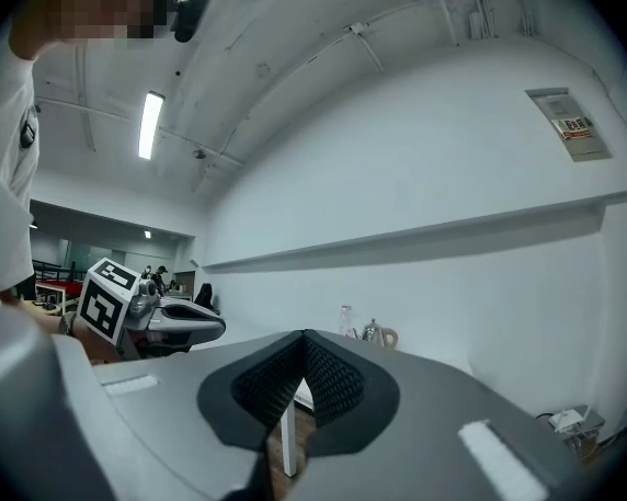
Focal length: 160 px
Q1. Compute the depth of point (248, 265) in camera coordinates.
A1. roughly 208.0 centimeters

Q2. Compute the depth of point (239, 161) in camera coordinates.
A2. roughly 248.3 centimeters

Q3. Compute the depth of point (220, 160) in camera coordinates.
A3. roughly 247.3 centimeters

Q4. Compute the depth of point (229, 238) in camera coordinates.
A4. roughly 230.8 centimeters

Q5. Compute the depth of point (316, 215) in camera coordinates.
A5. roughly 127.6 centimeters

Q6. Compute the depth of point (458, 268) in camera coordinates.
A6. roughly 74.0 centimeters

